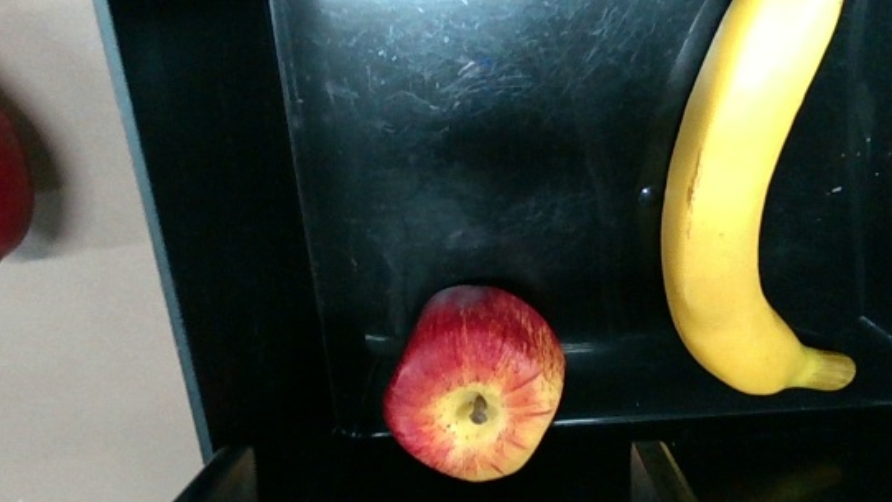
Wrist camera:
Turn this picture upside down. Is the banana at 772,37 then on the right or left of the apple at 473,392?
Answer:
Left
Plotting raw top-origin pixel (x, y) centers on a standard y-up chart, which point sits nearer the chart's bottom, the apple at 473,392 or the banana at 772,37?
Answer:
The banana
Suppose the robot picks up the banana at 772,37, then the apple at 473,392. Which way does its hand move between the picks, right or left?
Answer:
Left
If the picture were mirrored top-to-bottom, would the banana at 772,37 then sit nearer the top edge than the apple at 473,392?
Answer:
No
